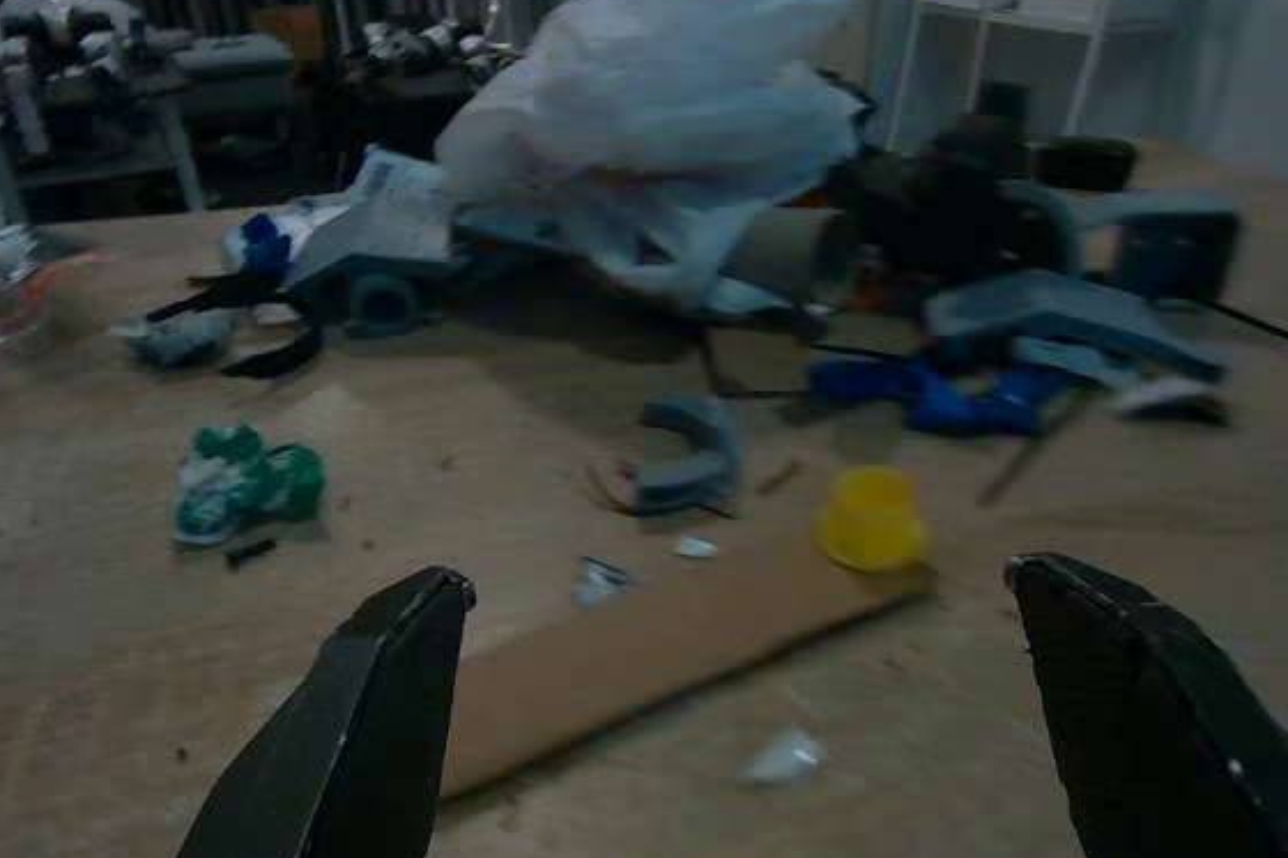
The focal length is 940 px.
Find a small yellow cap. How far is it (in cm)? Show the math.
Pixel: (872, 518)
Edge pixels: (817, 519), (923, 519)
Apparent size = 923 − 817 = 106 px
Real size ≈ 3.2 cm
Distance = focal length × real size ÷ apparent size = 940 × 3.2 ÷ 106 = 28.4 cm
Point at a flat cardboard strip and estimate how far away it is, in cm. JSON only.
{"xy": [668, 649], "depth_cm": 24.3}
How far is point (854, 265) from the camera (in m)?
0.42
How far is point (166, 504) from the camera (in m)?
0.30
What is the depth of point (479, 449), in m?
0.34
